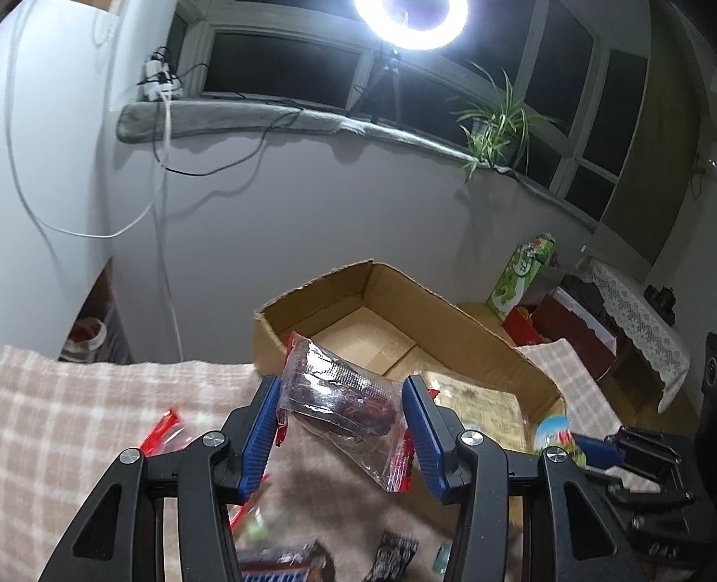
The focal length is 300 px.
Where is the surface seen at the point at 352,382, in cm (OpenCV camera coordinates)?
(-0.2, 3.5, 10.9)

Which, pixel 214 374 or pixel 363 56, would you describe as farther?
pixel 363 56

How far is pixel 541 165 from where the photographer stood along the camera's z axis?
5.312 feet

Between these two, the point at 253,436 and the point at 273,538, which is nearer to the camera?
the point at 253,436

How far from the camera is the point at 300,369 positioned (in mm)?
111

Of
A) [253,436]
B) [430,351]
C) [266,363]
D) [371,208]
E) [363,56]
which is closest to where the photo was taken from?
[253,436]

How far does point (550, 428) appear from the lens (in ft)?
0.414

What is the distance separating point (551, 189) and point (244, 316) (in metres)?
2.185

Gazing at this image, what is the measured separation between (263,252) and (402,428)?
568mm

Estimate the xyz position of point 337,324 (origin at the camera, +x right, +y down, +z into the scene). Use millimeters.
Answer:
(-23, 36, 314)

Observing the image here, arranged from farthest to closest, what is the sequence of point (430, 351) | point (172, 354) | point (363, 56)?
point (363, 56)
point (172, 354)
point (430, 351)

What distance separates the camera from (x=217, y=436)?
7.2 centimetres

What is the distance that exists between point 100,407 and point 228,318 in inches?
21.22

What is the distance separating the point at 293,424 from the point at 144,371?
0.138 m

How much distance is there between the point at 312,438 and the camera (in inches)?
8.10

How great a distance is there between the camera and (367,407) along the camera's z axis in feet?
0.338

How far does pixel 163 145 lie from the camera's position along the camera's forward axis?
1.297 feet

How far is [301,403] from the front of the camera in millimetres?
99

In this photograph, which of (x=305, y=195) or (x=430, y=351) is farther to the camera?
(x=305, y=195)

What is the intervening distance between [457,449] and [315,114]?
1.825 ft

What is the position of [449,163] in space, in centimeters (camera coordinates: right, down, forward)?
(21.2, -29.5, 61.6)

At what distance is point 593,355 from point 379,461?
2.851 ft

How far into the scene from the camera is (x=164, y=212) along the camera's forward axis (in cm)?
48.3
